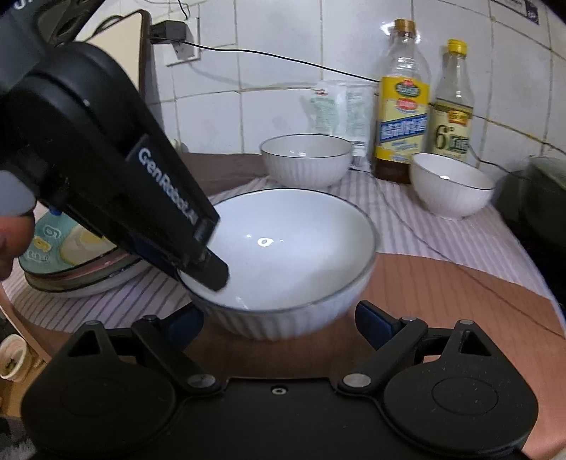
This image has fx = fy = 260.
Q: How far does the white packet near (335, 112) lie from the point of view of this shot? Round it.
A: 37 centimeters
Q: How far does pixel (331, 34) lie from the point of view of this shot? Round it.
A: 32 centimeters
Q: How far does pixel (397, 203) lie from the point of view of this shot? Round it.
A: 31 centimeters
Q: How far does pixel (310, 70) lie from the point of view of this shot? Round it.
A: 37 centimeters
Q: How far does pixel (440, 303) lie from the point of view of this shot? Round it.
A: 18 centimeters
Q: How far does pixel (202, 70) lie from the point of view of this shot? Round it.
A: 40 centimeters
